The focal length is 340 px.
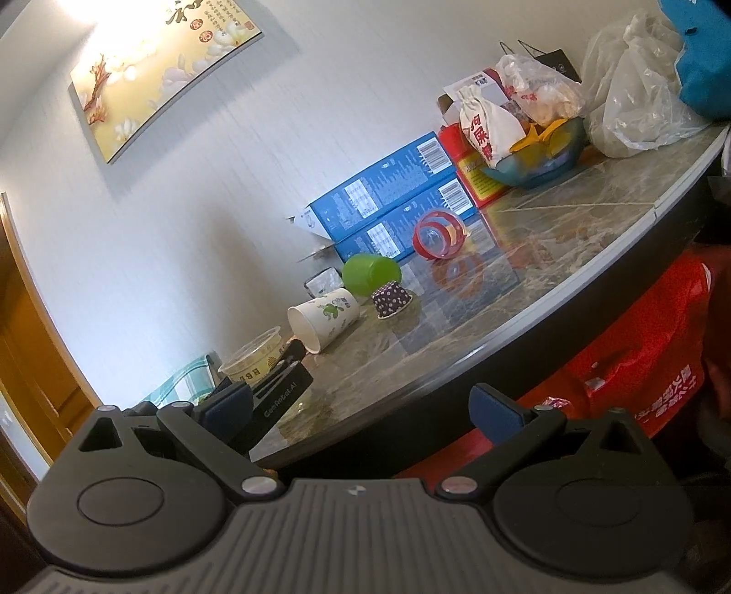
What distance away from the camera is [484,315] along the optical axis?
10.27 inches

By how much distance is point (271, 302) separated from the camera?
1021 millimetres

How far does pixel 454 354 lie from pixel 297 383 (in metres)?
0.117

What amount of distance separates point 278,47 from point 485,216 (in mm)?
858

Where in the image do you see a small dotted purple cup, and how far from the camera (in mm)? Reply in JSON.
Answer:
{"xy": [391, 299], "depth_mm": 410}

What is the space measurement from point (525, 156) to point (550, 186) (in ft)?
0.223

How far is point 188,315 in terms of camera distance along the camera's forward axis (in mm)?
1028

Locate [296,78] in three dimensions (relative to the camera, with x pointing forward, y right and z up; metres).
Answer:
(0.874, -0.197, 0.695)

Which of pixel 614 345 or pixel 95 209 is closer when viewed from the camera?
pixel 614 345

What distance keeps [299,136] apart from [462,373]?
0.919 m

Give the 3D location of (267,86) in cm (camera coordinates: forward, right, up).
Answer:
(87.8, -29.1, 67.5)

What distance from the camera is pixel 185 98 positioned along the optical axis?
871 millimetres

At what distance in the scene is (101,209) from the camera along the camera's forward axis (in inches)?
37.07

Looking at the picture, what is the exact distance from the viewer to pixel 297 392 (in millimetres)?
244

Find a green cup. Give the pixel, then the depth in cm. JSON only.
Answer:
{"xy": [373, 272], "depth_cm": 49.0}

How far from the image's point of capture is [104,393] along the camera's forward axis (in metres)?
1.098

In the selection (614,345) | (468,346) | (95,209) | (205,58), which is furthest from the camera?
(95,209)

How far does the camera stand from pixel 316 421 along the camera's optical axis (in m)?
0.271

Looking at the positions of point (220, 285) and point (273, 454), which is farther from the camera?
point (220, 285)

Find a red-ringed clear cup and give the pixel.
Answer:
[439, 233]
